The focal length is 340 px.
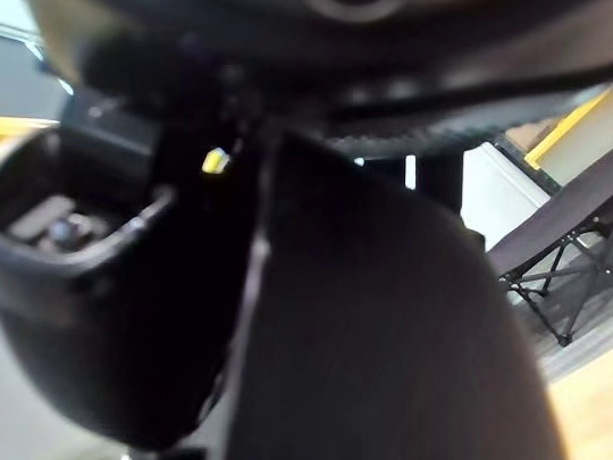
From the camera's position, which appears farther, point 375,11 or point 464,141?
point 464,141

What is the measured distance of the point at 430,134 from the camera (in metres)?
0.062

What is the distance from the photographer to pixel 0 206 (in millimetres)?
52

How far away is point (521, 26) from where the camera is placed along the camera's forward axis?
0.150 feet

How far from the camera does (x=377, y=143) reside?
2.53 inches

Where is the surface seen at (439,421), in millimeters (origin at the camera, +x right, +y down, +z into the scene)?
(21, 30, 52)

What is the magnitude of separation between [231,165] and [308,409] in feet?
0.132

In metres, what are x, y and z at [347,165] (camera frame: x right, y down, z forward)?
(0.008, -0.012, 0.061)

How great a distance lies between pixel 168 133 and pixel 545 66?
0.058m

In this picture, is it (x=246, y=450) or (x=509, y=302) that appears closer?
(x=246, y=450)

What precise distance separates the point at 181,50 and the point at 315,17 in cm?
1.9

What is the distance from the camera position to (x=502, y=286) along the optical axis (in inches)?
2.60

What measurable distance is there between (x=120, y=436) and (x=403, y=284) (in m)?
0.056

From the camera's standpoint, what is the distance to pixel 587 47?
0.159 ft

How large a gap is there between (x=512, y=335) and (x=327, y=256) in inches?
1.43

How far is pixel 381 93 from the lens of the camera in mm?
53

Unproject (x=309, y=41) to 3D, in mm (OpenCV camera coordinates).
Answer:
(0, -27, 49)

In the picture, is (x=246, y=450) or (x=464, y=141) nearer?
(x=246, y=450)

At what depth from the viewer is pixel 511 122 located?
0.061 m

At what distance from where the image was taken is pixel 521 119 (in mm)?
61
